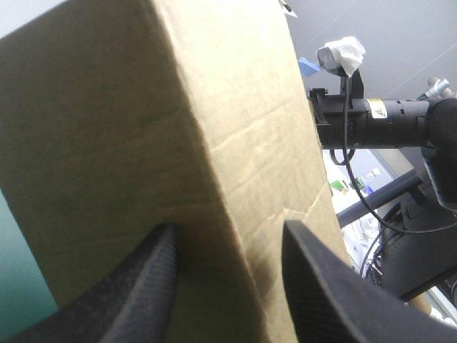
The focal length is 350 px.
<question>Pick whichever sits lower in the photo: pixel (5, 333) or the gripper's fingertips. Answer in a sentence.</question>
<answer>Pixel (5, 333) is lower in the photo.</answer>
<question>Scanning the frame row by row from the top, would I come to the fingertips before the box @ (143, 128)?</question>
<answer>No.</answer>
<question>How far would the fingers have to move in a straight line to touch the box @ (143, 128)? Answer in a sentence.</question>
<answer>The gap between the jaw tips and the box @ (143, 128) is about 1.9 in.</answer>
